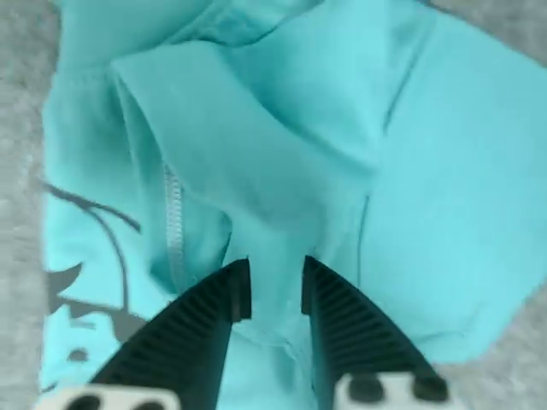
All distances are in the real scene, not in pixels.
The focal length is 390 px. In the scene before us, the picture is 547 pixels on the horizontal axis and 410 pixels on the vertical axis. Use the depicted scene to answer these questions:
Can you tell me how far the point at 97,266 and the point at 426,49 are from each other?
5.68 inches

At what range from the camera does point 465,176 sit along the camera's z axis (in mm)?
151

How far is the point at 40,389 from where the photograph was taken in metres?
0.19

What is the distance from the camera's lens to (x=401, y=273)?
0.17 meters

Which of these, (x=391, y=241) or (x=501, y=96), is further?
(x=391, y=241)

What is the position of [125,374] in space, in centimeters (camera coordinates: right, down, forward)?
(-3.1, 3.5, 8.1)

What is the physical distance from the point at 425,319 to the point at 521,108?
0.10m

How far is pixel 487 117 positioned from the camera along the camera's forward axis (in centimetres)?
14.3

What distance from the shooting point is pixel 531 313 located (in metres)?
0.17

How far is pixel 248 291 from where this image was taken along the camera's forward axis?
0.12 meters

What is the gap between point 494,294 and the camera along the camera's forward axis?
6.62 inches

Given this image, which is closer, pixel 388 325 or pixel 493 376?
pixel 388 325

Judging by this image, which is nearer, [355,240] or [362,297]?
[362,297]

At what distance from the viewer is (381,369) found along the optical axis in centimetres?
8.1

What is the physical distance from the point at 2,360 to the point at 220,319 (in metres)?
0.15

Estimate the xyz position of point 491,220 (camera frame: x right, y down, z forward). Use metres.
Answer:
(0.089, 0.006, 0.157)

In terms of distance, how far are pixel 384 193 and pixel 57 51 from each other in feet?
0.44
